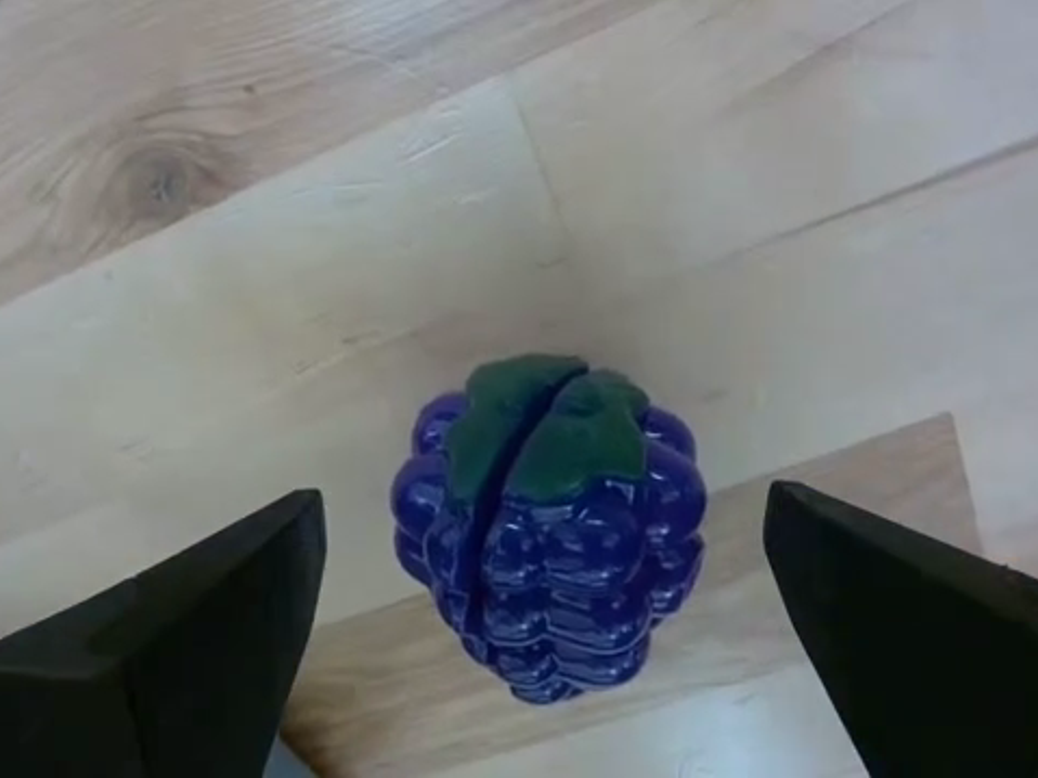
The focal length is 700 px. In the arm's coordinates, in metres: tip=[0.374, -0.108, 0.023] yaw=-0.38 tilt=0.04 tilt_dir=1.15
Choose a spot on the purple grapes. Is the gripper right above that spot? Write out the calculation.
Purple grapes: pixel (549, 525)
Where the gripper would land: (541, 518)
Gap right in the picture ≈ 0.000 m
Gap up in the picture ≈ 0.005 m
Picture right, in the arm's axes = (cos(yaw), sin(yaw)) = (cos(-0.38), sin(-0.38)) = (0.929, -0.371)
Picture up, in the arm's axes = (-sin(yaw), cos(yaw)) = (0.371, 0.929)
Move = gap right × picture right + gap up × picture up = 0.000 × (0.929, -0.371) + 0.005 × (0.371, 0.929) = (0.002, 0.005) m
Goal = tip + move = (0.374, -0.108) + (0.002, 0.005) = (0.376, -0.103) m
Distance to move = √(0.002² + 0.005²) = 0.005 m
Lined up (within 0.02 m)? 0.005 < 0.02, so yes
